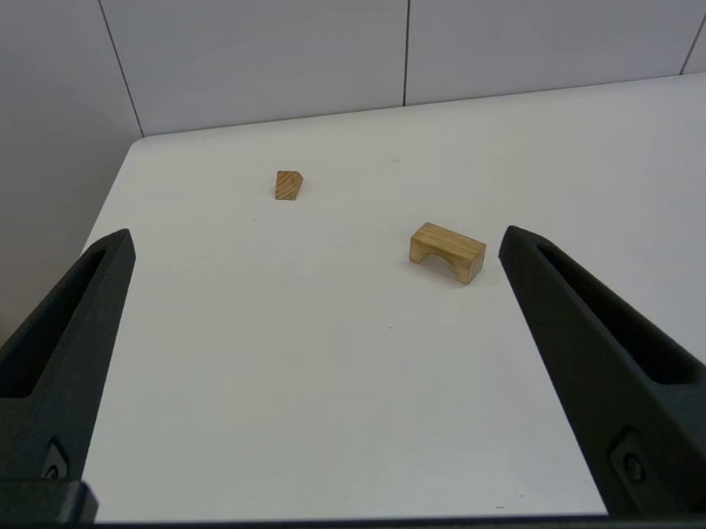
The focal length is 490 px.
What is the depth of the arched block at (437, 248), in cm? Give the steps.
True size ≈ 6.8 cm
Edges: (411, 237), (482, 267)
Size in the image = √((482 - 411)² + (267 - 237)²) = 77 px
Distance from the camera = focal length × true size / size in the image = 490 × 6.8 / 77 = 43.3 cm
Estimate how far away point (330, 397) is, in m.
0.368
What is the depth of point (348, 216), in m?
0.535
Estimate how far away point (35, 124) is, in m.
0.727
